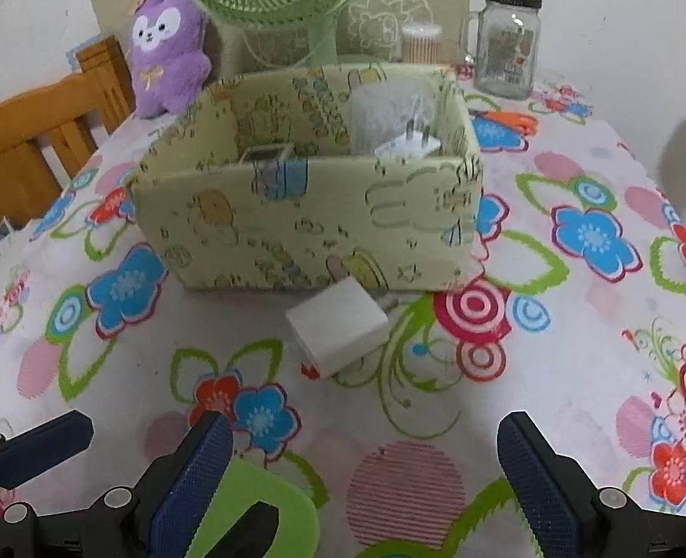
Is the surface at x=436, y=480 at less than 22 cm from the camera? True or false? True
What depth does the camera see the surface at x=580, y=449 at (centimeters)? 16.8
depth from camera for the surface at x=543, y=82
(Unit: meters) 0.481
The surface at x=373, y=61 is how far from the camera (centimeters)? 49.3
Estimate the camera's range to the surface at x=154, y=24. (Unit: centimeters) 43.1
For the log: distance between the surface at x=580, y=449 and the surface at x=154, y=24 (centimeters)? 66.2
